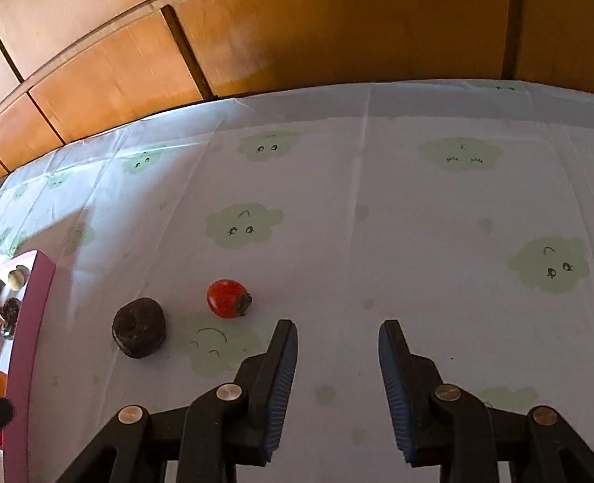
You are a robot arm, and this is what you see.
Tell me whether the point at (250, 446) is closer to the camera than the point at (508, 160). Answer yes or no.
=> yes
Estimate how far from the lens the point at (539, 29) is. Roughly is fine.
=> 0.23 m
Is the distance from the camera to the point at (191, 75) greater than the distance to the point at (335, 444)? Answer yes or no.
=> yes
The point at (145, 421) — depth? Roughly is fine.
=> 0.07 m
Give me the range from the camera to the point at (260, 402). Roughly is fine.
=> 0.08 m
